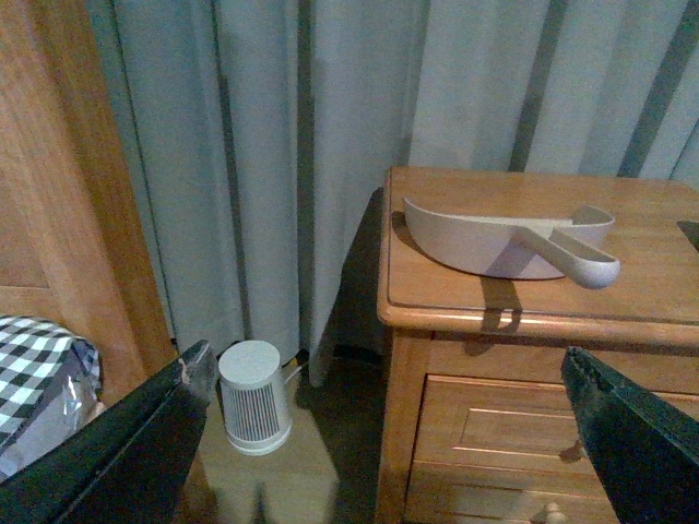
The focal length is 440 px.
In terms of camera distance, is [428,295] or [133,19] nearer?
[428,295]

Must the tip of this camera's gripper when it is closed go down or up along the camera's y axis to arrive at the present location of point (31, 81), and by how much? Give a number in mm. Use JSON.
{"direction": "up", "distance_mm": 140}

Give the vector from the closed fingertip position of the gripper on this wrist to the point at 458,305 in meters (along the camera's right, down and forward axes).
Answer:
(0.094, 0.014, 0.311)

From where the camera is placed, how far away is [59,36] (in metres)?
0.277

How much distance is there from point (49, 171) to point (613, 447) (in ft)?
1.192

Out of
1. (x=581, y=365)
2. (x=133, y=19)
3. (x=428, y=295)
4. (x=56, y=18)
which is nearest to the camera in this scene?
(x=581, y=365)

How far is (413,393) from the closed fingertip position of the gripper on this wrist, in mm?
402

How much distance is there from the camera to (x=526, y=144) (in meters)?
0.726

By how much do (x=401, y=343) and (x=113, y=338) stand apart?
0.273 metres

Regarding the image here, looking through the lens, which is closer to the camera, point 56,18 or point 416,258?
point 56,18

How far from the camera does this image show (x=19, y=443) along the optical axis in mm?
316

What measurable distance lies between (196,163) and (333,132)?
26.8 cm

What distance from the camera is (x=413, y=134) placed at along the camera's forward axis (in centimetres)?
71.7

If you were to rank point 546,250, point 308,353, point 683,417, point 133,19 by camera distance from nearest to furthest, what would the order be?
point 683,417 < point 546,250 < point 133,19 < point 308,353

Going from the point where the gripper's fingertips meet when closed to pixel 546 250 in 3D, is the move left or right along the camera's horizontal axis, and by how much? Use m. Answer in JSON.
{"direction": "right", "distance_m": 0.145}

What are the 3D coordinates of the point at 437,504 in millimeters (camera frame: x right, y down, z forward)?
(122, 327, 597)

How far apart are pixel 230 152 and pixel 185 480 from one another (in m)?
0.755

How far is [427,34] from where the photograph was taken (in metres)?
0.626

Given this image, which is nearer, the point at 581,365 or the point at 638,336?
the point at 581,365

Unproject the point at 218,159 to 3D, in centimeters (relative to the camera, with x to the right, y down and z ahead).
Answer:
(-23.6, -19.5, 78.8)

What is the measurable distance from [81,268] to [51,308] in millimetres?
69

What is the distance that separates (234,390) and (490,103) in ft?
2.117

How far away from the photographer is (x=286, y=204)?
78.1 cm

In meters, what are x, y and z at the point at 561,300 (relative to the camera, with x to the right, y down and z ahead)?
(0.206, 0.032, 0.419)

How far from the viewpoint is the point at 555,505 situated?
56.1cm

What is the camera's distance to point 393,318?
412 mm

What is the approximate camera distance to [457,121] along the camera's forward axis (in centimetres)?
69.7
